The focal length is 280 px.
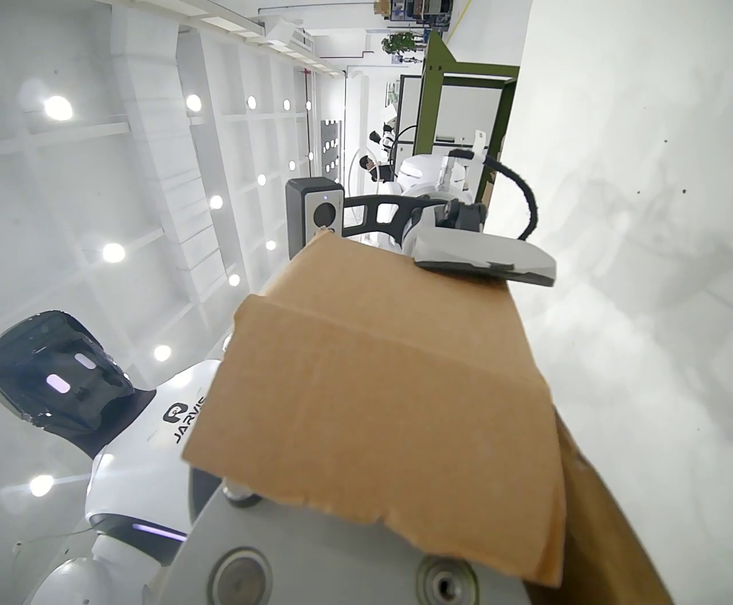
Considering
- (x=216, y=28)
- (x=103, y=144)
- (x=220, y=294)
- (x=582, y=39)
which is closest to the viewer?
(x=582, y=39)

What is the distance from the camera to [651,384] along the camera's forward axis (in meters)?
0.20

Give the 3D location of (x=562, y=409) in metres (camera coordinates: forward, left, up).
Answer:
(0.301, -0.220, -0.151)

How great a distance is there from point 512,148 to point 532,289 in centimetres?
26.4

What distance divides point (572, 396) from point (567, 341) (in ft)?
0.20

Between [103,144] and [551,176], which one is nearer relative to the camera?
[551,176]

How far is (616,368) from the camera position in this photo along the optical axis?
235mm

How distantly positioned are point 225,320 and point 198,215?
5.496 ft

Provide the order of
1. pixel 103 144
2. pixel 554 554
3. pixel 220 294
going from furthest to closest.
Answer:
pixel 220 294 > pixel 103 144 > pixel 554 554

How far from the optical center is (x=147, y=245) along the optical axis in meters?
3.26

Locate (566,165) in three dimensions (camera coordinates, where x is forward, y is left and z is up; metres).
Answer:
(0.330, -0.241, 0.139)

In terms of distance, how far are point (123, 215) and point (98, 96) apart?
120.5cm

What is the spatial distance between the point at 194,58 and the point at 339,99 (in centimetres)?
231.7

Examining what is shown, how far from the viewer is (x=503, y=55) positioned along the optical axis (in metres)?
1.71

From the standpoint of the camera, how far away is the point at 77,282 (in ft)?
8.53

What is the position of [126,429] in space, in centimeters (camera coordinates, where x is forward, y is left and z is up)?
(36.0, 35.5, -22.1)

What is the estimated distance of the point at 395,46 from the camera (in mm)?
3455

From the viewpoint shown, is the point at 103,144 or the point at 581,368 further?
the point at 103,144

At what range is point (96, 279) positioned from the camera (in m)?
2.77

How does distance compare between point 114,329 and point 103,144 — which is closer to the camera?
point 103,144

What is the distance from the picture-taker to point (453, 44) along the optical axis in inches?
112.83

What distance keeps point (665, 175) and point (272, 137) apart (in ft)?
16.65

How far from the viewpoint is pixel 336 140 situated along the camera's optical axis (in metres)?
4.94
